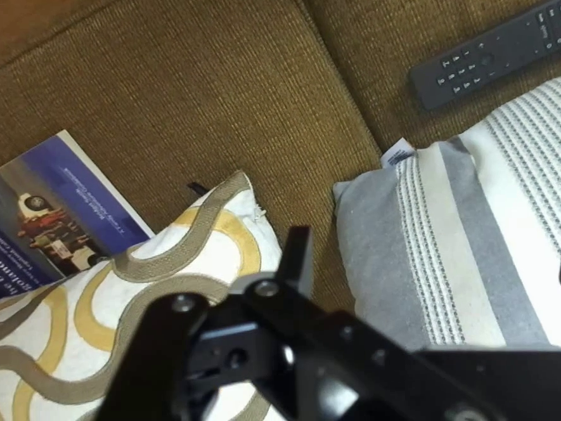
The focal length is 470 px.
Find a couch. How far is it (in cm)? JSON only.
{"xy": [211, 85], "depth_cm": 43.9}
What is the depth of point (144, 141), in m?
0.463
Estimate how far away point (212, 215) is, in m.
0.432
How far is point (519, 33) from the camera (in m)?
0.396
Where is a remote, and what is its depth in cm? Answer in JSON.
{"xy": [512, 47], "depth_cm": 40.2}
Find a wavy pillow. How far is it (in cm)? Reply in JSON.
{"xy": [85, 319], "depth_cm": 42.1}
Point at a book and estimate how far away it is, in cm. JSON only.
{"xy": [59, 214], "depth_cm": 49.8}
